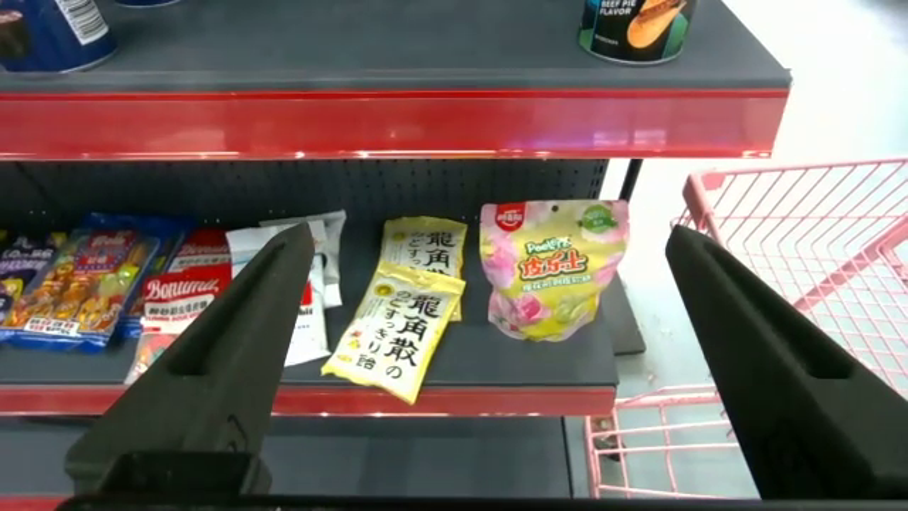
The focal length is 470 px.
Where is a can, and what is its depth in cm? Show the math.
Position in the image: (632, 29)
Endpoints: (579, 32), (687, 32)
Size in the image = 687 - 579 = 108 px
Real size: about 6.2 cm
Depth = focal length * real size / size in the image = 470 * 6.2 / 108 = 27.0 cm
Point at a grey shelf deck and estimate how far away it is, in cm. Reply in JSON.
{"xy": [200, 44], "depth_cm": 31.0}
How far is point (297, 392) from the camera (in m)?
0.607
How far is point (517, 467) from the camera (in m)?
0.945
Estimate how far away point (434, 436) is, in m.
0.980
